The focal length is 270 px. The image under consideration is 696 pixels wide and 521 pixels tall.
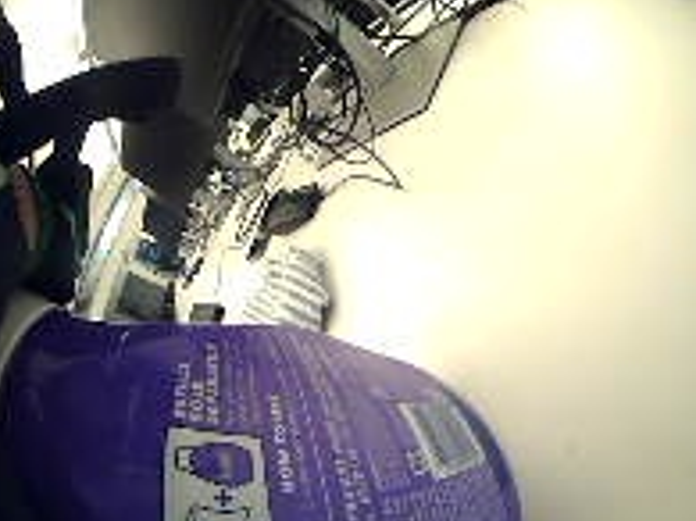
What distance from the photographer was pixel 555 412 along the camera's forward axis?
87 mm

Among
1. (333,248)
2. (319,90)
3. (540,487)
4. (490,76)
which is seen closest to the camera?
(540,487)

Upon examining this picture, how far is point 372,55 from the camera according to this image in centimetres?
39.0

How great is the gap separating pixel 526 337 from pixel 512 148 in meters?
0.138

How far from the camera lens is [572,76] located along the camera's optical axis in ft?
0.441

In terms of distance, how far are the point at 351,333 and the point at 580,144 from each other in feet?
0.746

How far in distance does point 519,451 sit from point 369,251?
20.6 cm

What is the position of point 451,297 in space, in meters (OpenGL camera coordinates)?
(0.066, -0.024, -0.164)

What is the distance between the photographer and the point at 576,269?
10.4 centimetres

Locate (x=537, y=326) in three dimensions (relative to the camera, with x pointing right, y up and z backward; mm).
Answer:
(93, -34, -112)

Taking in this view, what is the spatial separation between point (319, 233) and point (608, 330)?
0.340 m

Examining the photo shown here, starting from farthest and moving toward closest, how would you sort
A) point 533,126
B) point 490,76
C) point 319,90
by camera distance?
point 319,90 → point 490,76 → point 533,126

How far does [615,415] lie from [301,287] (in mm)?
252

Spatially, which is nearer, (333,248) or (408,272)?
(408,272)

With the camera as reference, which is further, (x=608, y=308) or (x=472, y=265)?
(x=472, y=265)

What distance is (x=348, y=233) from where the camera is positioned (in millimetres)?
313

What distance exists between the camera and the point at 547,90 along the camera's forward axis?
0.498ft

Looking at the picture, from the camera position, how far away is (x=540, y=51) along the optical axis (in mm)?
169

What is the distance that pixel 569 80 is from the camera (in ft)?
0.449

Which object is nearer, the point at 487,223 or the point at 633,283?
the point at 633,283

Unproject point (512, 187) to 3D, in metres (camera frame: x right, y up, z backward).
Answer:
(0.108, 0.050, -0.155)

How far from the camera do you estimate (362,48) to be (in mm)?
381

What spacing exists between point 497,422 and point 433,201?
171 mm
